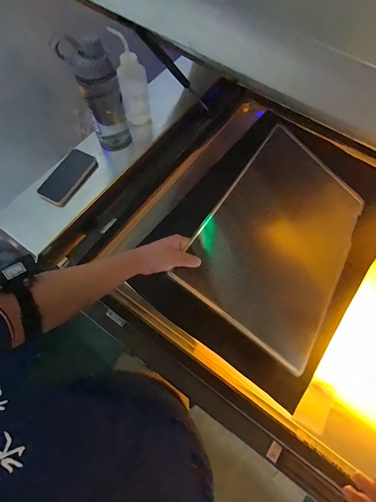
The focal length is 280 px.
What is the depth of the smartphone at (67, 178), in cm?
69.2
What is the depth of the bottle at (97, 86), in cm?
64.9
